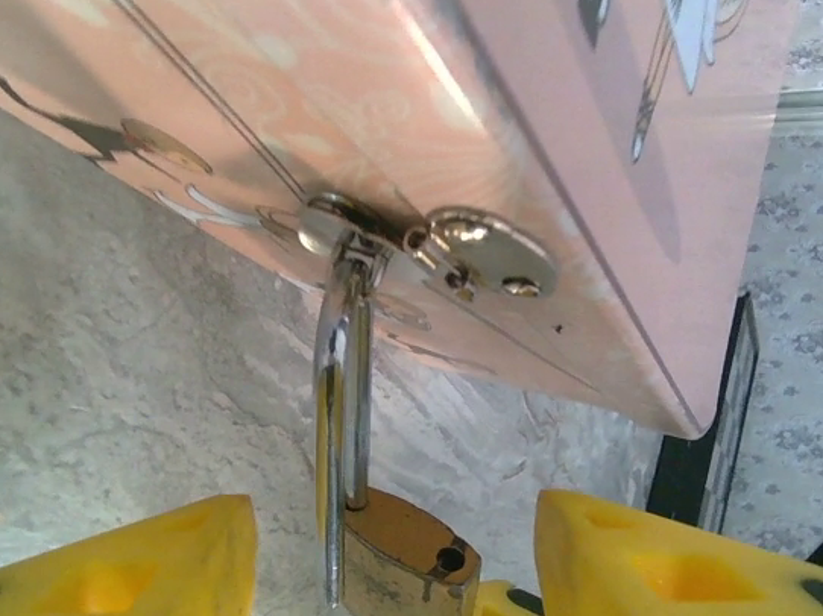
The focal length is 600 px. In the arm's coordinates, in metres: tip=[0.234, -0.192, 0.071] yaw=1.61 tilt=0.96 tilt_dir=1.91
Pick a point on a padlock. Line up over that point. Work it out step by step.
Padlock: at (400, 566)
Going straight down, the gripper lands at: (171, 432)
Error right in the picture: about 0.005 m
Error up in the picture: about -0.011 m
Picture right, in the arm's axes = (cos(yaw), sin(yaw)) = (cos(1.61), sin(1.61)) = (-0.039, 0.999)
Picture up, in the arm's axes = (-sin(yaw), cos(yaw)) = (-0.999, -0.039)
Move = error right * picture right + error up * picture up = 0.005 * (-0.039, 0.999) + (-0.011) * (-0.999, -0.039) = (0.011, 0.005) m
Goal = tip + move = (0.234, -0.192) + (0.011, 0.005) = (0.245, -0.187) m
Distance to move = sqrt(0.011^2 + 0.005^2) = 0.012 m
Lined up before moving (within 0.02 m)? 0.012 < 0.02, so yes
